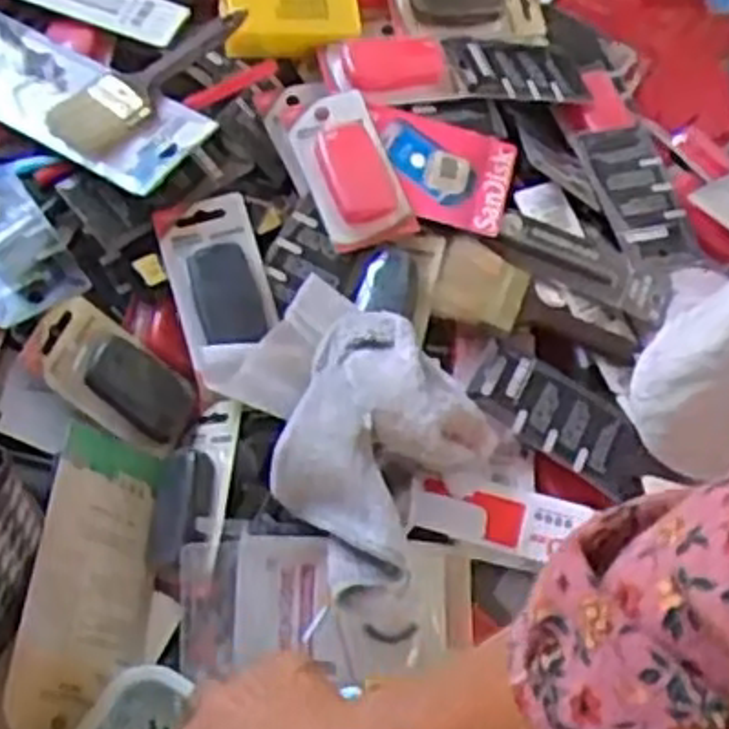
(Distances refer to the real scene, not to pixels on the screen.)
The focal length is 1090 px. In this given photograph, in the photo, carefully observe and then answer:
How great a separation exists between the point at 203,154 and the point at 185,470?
0.201m

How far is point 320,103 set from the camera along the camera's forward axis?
2.308 feet

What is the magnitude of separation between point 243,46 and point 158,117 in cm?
10.3

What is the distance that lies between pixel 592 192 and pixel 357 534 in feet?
0.988

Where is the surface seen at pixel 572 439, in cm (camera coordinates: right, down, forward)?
(12.3, 4.4, 65.2)

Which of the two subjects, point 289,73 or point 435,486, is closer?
point 435,486

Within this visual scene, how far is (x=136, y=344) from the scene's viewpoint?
0.625 m

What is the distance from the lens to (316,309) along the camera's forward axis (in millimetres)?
632

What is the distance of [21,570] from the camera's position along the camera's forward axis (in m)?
0.539

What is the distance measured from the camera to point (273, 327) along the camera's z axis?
0.623m

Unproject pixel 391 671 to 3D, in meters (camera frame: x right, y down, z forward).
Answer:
(0.015, 0.165, 0.588)

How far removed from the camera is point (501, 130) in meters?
0.724

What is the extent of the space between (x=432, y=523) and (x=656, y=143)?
33.3 centimetres

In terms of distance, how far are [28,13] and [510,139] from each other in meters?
0.334

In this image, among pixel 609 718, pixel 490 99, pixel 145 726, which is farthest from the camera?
pixel 490 99

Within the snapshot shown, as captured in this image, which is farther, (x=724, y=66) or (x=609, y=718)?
(x=724, y=66)

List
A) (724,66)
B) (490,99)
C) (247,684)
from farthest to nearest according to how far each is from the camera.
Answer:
1. (724,66)
2. (490,99)
3. (247,684)

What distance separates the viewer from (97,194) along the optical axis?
0.646 meters

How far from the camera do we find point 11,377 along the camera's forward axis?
0.613 m

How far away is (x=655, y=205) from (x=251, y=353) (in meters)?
0.298

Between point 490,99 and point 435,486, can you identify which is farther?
point 490,99

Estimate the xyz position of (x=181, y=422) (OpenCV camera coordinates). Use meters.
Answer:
(-0.108, 0.034, 0.641)

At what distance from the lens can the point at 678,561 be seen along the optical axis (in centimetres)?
30.8
